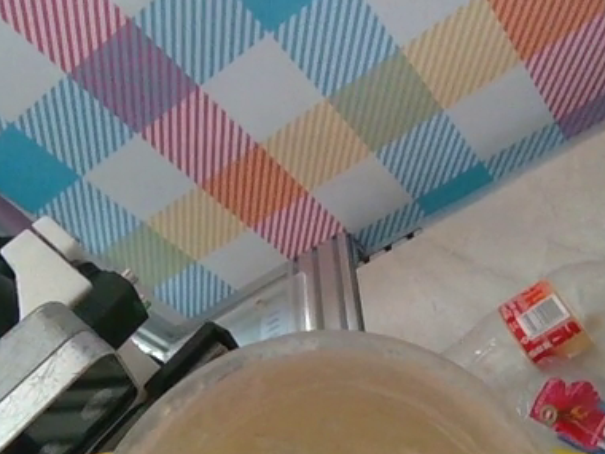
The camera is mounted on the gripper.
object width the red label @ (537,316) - 43 mm
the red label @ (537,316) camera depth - 458 mm
